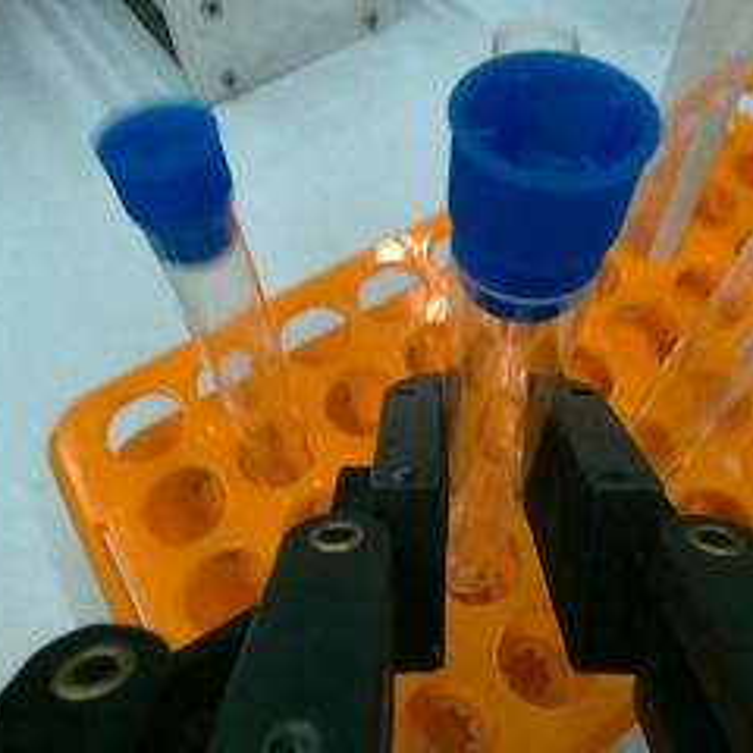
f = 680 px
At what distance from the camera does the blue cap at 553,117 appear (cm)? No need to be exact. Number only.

6

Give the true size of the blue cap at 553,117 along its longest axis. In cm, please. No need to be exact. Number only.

2

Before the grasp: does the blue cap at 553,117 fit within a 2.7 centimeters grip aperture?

Yes.

